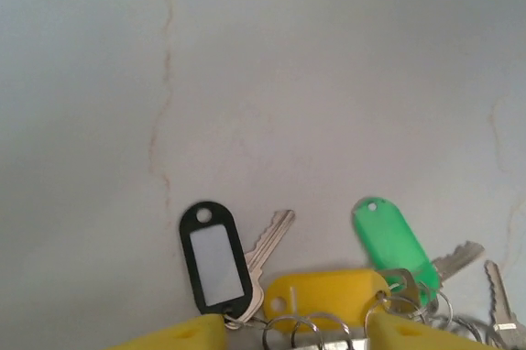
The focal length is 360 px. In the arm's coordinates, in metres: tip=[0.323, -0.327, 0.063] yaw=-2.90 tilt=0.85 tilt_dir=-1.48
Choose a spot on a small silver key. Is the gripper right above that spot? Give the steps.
Small silver key: pixel (514, 333)
Going straight down, the gripper lands at: (277, 336)
Gap right in the picture ≈ 0.099 m
Gap up in the picture ≈ -0.001 m
Picture right, in the arm's axes = (cos(yaw), sin(yaw)) = (cos(-2.90), sin(-2.90)) = (-0.971, -0.239)
Picture up, in the arm's axes = (-sin(yaw), cos(yaw)) = (0.239, -0.971)
Move = gap right * picture right + gap up * picture up = 0.099 * (-0.971, -0.239) + (-0.001) * (0.239, -0.971) = (-0.096, -0.023) m
Goal = tip + move = (0.323, -0.327) + (-0.096, -0.023) = (0.227, -0.350) m
Length of the move = sqrt((-0.096)^2 + (-0.023)^2) = 0.099 m
Lined up (within 0.02 m)? 0.099 >= 0.02, so no
